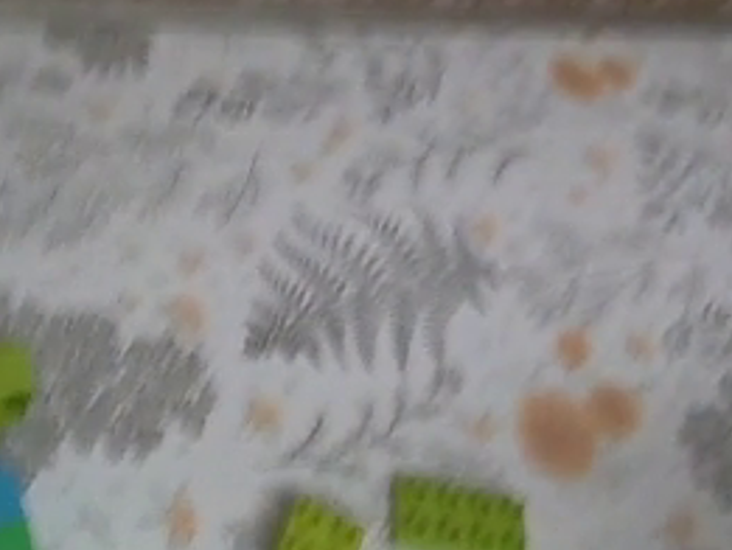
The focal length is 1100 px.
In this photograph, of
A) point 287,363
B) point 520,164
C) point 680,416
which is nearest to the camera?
point 287,363

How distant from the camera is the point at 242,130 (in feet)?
1.903

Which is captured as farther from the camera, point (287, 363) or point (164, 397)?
point (287, 363)

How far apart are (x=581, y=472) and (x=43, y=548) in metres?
0.259

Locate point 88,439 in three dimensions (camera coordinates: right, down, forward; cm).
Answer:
(-11.4, 6.7, 46.0)

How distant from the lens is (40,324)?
0.478m

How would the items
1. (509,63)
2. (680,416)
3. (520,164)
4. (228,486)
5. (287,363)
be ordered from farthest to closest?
(509,63), (520,164), (680,416), (287,363), (228,486)

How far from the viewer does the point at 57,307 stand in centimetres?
48.5

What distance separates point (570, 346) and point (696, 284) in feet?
0.379

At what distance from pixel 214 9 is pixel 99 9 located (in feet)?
0.231

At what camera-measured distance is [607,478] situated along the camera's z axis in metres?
0.554

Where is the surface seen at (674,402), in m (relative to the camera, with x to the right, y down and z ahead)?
(0.169, 0.069, 0.599)

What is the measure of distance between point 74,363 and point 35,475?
0.172 ft

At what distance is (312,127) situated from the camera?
601 millimetres

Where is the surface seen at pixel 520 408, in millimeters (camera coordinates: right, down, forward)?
(78, 66, 555)

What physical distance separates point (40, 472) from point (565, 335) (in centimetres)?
28.3

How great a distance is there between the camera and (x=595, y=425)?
0.569m

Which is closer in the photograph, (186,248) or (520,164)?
(186,248)

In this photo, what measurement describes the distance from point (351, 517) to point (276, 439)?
0.156 feet

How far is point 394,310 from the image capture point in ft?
1.826

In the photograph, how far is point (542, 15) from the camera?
0.745m

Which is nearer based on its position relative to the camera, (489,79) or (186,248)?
(186,248)

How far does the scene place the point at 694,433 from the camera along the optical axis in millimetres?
592
